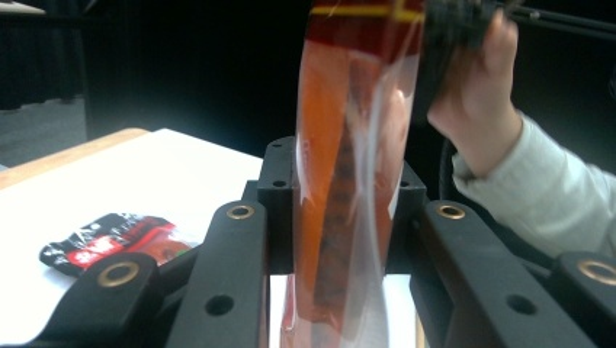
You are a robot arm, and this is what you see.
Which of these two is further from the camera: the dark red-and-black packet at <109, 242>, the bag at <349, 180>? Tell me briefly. The dark red-and-black packet, I'd say.
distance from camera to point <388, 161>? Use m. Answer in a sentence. It's 0.07 m away.
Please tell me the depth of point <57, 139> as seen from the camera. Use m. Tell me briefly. 1.72 m.
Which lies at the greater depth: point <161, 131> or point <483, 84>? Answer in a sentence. Point <161, 131> is deeper.
